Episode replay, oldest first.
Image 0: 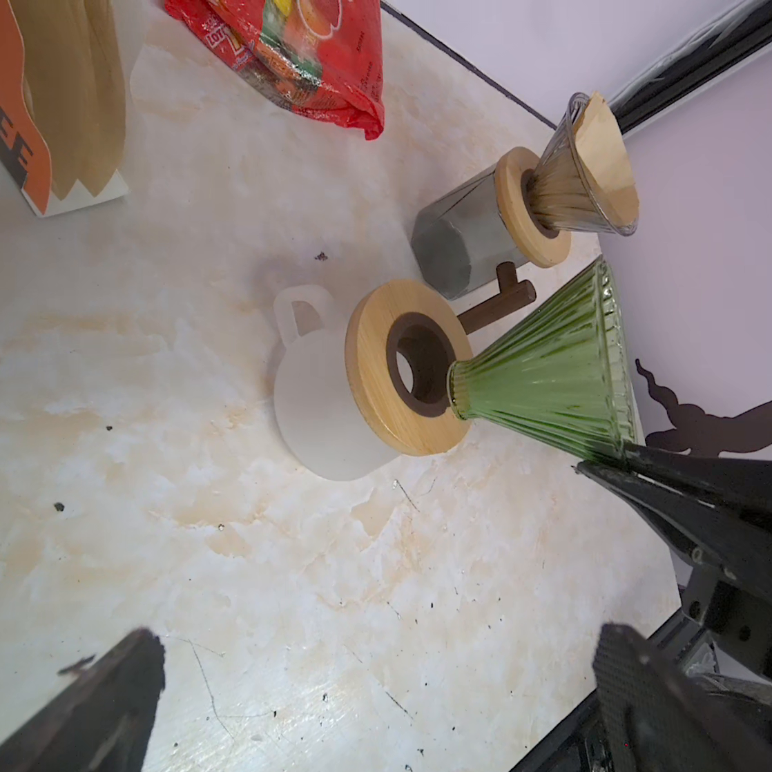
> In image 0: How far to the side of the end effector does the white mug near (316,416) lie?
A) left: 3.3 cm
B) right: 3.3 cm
A) left: 3.3 cm
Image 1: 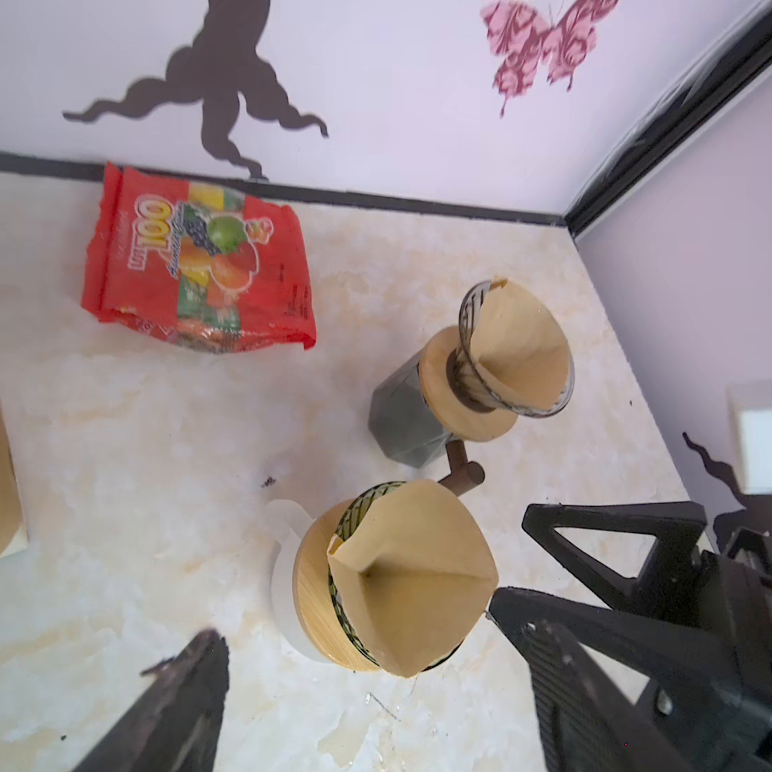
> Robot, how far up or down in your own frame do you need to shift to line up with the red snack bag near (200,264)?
Up: 0.3 cm
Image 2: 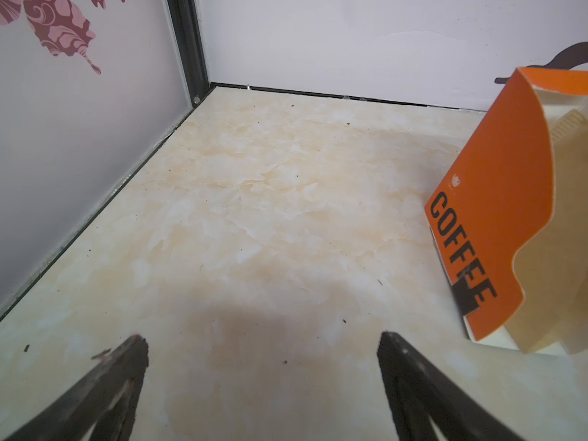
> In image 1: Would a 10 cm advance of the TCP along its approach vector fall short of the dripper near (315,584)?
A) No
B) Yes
B) Yes
